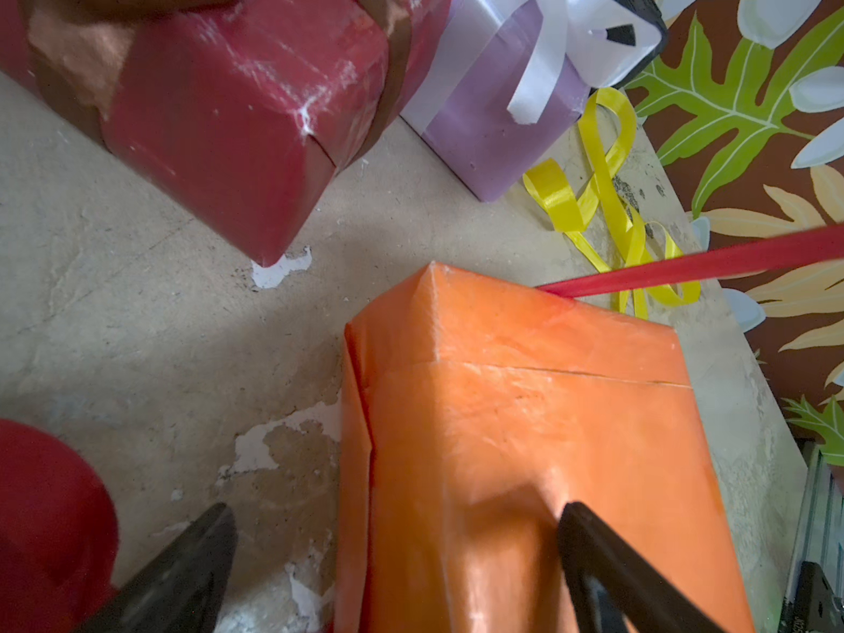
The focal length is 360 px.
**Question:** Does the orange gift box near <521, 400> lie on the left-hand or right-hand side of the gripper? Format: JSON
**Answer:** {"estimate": "right"}

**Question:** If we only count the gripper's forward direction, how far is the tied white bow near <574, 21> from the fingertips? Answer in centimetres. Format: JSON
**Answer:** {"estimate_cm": 17.5}

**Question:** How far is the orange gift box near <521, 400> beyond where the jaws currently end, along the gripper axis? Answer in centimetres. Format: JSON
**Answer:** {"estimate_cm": 2.2}

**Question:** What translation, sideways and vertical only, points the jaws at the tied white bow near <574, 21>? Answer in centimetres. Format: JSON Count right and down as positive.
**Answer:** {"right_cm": 9.1, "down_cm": -13.4}

